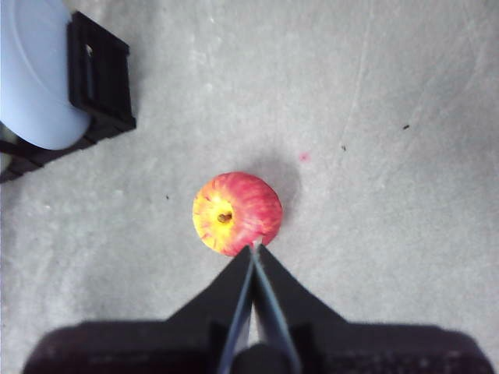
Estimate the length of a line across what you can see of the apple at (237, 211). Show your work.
Physical span ~ 7.4 cm
Edge pixels: (195, 226), (278, 197)
Span in the image = sqrt((278 - 195)**2 + (226 - 197)**2) = 88 px
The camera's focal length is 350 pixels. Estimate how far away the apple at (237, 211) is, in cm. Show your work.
Depth = focal length * physical span / span in the image = 350 * 7.4 / 88 = 29.4 cm
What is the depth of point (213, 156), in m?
0.38
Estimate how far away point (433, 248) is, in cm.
27.3
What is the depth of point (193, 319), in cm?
7.7
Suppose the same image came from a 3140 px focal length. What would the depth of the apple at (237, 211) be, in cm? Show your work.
Depth = focal length * physical span / span in the image = 3140 * 7.4 / 88 = 264.0 cm
